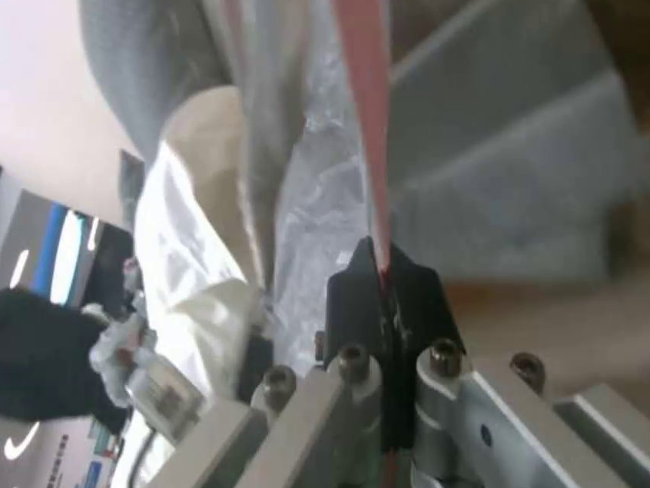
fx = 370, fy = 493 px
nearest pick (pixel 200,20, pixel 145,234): Pixel 145,234.
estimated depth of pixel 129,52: 25.8 inches.
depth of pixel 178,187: 15.1 inches.
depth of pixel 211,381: 17.5 inches.
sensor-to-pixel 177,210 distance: 15.8 inches.
